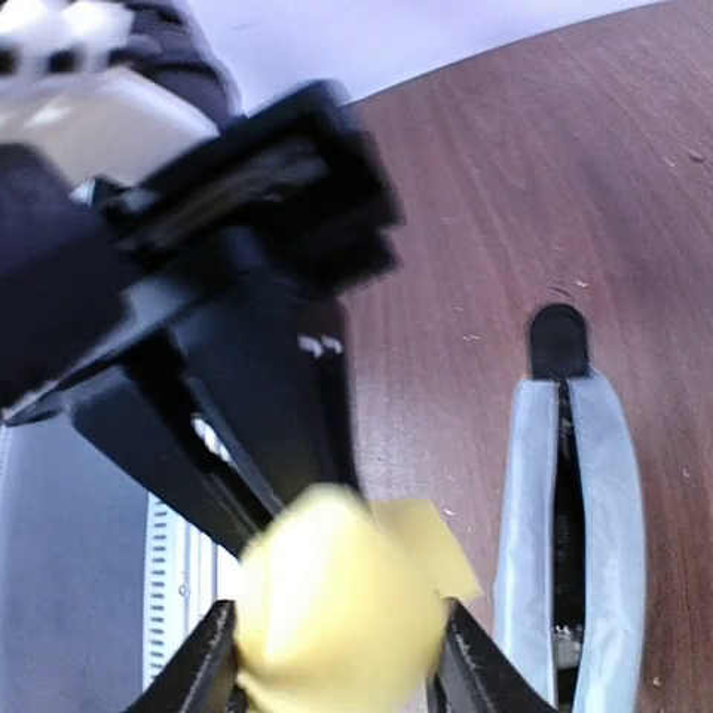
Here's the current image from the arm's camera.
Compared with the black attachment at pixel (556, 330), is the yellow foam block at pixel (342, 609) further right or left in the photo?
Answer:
left
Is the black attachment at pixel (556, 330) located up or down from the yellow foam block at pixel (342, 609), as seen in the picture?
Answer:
up
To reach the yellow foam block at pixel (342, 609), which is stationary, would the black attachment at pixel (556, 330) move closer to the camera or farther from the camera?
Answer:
closer
